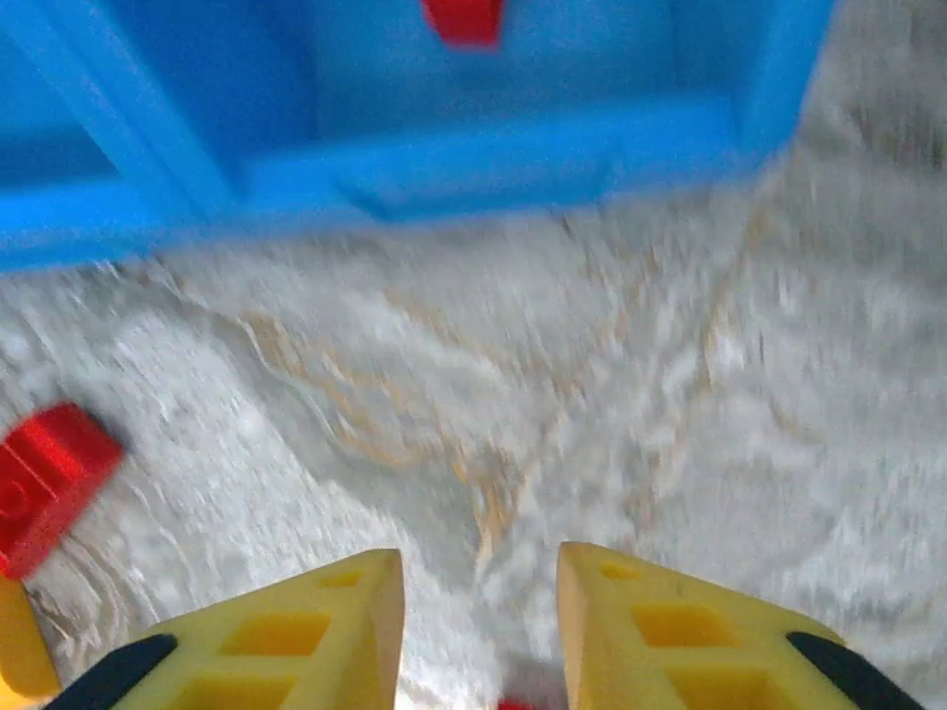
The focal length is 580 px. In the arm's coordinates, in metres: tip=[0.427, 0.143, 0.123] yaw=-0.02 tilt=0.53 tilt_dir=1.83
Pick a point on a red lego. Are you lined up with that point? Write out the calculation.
Red lego: at (462, 21)
Where the gripper would land: (531, 478)
Error right in the image ~ -0.016 m
Error up in the image ~ 0.151 m
Image right, in the arm's axes = (cos(yaw), sin(yaw)) = (cos(-0.02), sin(-0.02)) = (1.000, -0.020)
Image up, in the arm's axes = (-sin(yaw), cos(yaw)) = (0.020, 1.000)
Move = error right * image right + error up * image up = -0.016 * (1.000, -0.020) + 0.151 * (0.020, 1.000) = (-0.013, 0.151) m
New position = tip + move = (0.427, 0.143) + (-0.013, 0.151) = (0.414, 0.294) m
Distance to move = sqrt((-0.013)**2 + 0.151**2) = 0.152 m
Lined up (within 0.02 m)? 0.152 >= 0.02, so no
